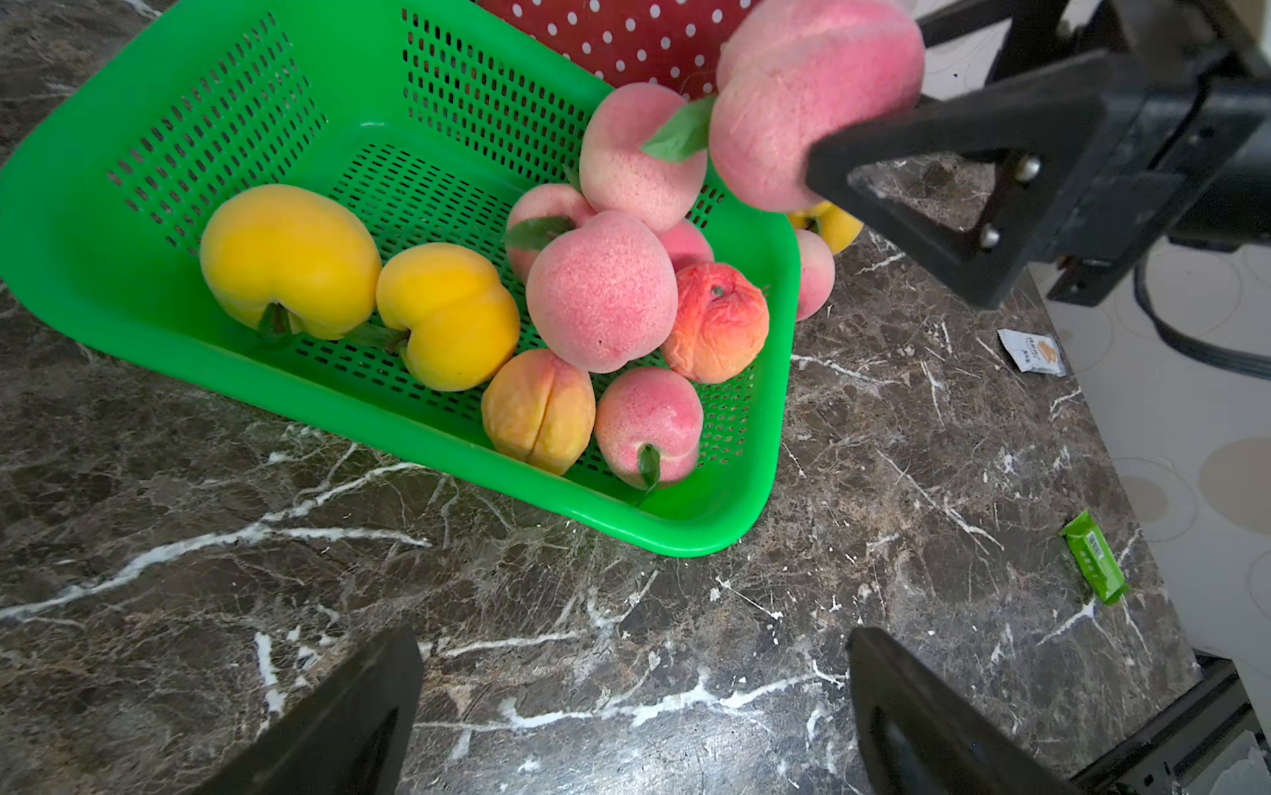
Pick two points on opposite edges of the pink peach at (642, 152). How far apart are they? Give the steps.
True size ≈ 7.5 cm
Opposite edges: (586, 131), (704, 176)
Apparent size = √((704 - 586)² + (176 - 131)²) = 126 px
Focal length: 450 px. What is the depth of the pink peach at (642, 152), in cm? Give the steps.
Depth = focal length · true size / apparent size = 450 · 7.5 / 126 = 26.8 cm
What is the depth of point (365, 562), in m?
0.265
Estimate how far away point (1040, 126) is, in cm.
11.9
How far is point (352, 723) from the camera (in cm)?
7.2
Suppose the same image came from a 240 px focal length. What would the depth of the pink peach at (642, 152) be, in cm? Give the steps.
Depth = focal length · true size / apparent size = 240 · 7.5 / 126 = 14.3 cm
